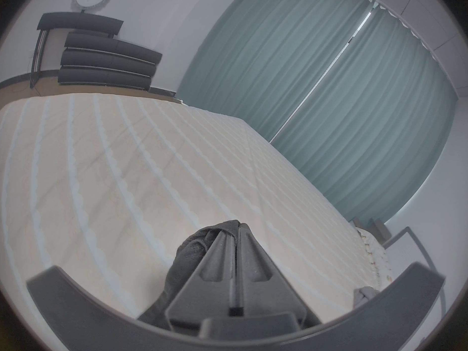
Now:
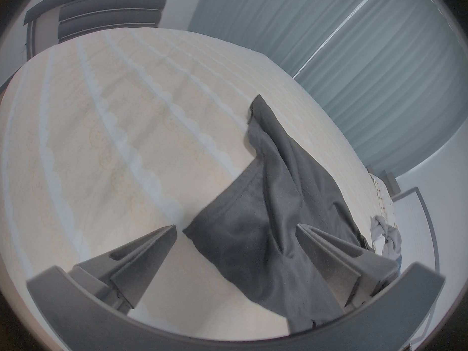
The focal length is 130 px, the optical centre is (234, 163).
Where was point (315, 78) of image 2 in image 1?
[292, 140]
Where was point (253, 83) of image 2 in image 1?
[204, 172]
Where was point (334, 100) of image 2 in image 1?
[312, 159]
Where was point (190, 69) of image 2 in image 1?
[124, 168]
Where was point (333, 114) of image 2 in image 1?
[312, 173]
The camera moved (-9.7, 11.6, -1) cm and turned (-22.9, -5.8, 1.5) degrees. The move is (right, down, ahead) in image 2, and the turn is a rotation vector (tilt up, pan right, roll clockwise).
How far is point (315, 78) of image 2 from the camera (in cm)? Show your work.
In image 1: (292, 140)
Lens distortion: too large to triangulate
Estimated depth ≈ 99.2 cm
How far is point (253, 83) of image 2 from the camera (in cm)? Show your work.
In image 1: (204, 172)
Lens distortion: too large to triangulate
Estimated depth ≈ 32.1 cm
